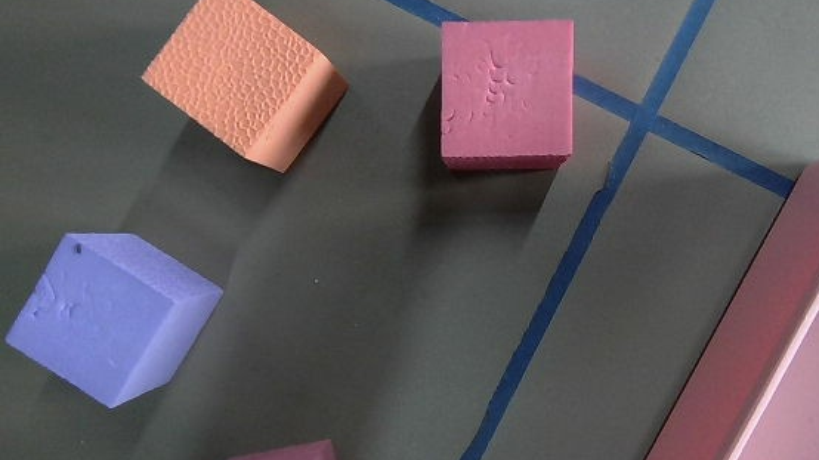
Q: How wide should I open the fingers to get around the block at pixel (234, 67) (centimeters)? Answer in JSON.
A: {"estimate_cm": 7.9}
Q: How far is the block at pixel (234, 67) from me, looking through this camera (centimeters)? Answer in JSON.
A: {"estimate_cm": 31.1}
